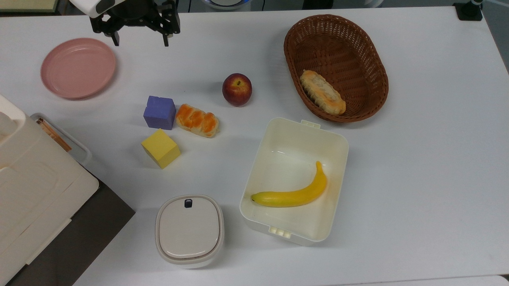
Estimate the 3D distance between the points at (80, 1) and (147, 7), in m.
0.11
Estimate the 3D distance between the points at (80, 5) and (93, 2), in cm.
1.8
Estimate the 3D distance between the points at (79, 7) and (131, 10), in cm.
8.3
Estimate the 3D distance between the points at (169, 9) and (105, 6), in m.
0.13
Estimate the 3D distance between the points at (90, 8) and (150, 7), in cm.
11.6
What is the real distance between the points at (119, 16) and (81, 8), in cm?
8.5
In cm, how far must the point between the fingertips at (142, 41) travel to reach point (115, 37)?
5.1
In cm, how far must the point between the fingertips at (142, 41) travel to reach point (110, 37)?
5.8
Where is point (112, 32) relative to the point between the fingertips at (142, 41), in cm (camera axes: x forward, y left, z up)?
-5.1, 3.7, 0.1
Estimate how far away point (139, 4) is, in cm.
55.0
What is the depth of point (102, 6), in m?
0.50
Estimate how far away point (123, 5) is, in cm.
54.1
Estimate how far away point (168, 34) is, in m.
0.66
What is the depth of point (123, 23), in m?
0.61
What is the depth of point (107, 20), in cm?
63.9
